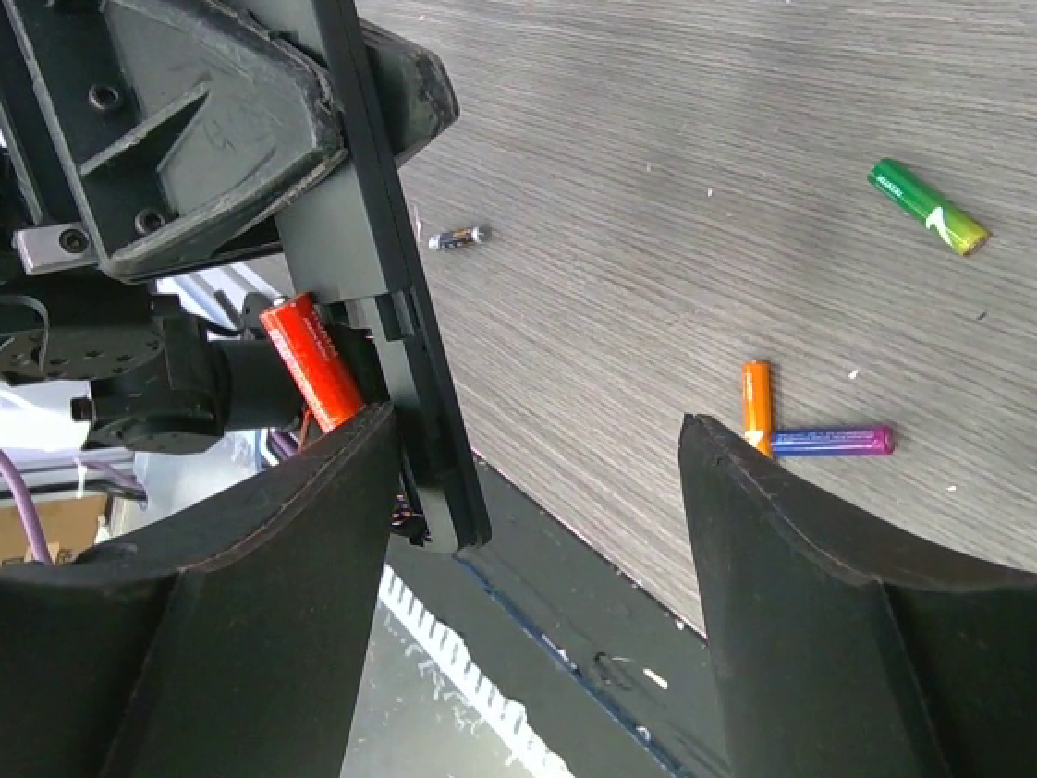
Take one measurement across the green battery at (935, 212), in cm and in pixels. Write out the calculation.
Physical span ≈ 4.3 cm
Endpoints: (876, 164), (978, 247)
Apparent span = √((978 − 876)² + (247 − 164)²) = 132 px
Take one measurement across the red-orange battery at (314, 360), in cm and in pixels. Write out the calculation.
Physical span ≈ 1.0 cm
Endpoints: (290, 373), (336, 349)
Apparent span = √((336 − 290)² + (373 − 349)²) = 52 px
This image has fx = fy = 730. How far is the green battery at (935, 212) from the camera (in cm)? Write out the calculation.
Depth = focal length × physical span ÷ apparent span = 730 × 4.3 ÷ 132 = 23.8 cm
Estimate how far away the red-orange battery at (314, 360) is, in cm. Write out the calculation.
Depth = focal length × physical span ÷ apparent span = 730 × 1.0 ÷ 52 = 14.0 cm
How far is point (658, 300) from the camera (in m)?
0.318
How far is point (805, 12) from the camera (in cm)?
27.3
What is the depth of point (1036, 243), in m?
0.222
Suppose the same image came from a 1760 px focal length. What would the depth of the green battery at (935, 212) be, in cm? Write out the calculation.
Depth = focal length × physical span ÷ apparent span = 1760 × 4.3 ÷ 132 = 57.3 cm
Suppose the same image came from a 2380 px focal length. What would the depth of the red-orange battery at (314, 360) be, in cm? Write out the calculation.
Depth = focal length × physical span ÷ apparent span = 2380 × 1.0 ÷ 52 = 45.8 cm
